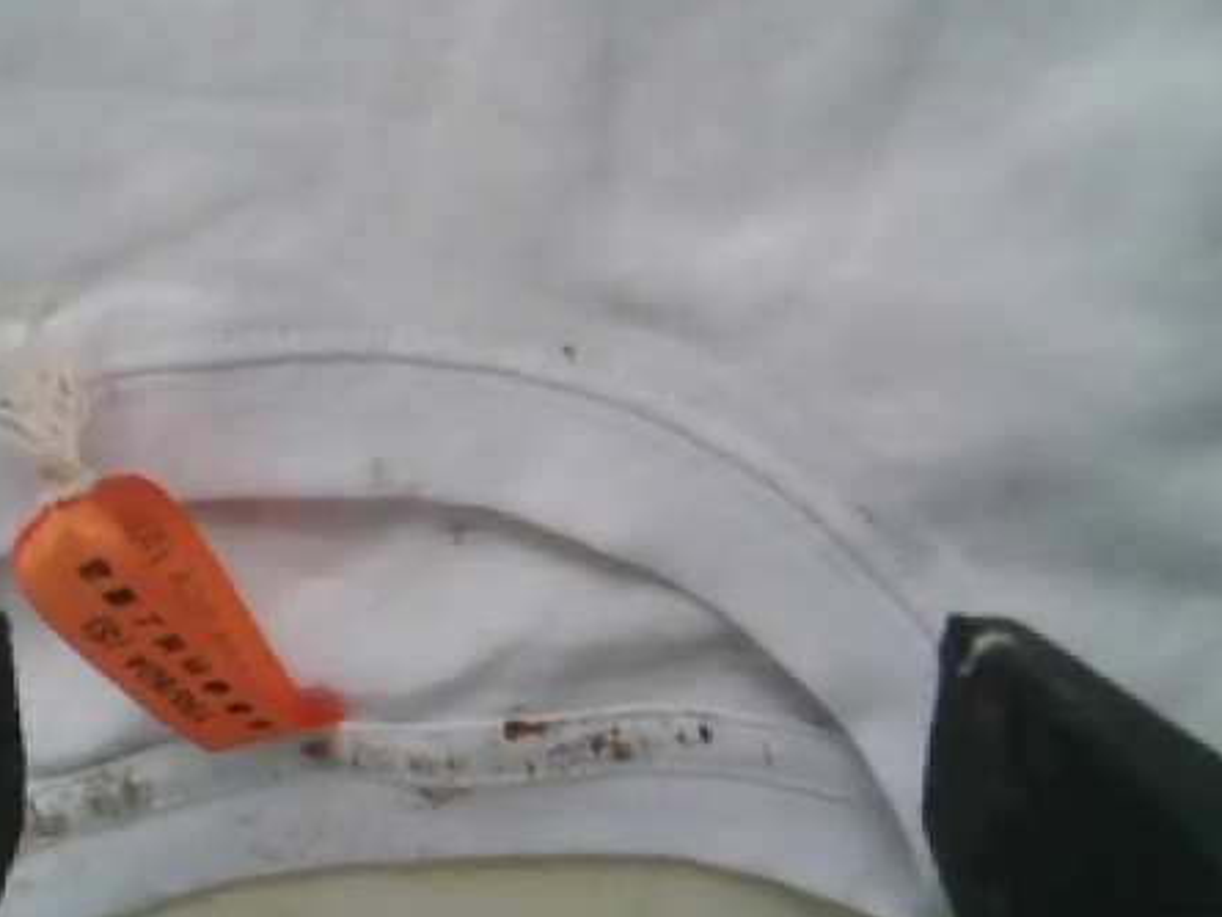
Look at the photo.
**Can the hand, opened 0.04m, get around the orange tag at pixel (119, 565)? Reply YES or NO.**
YES

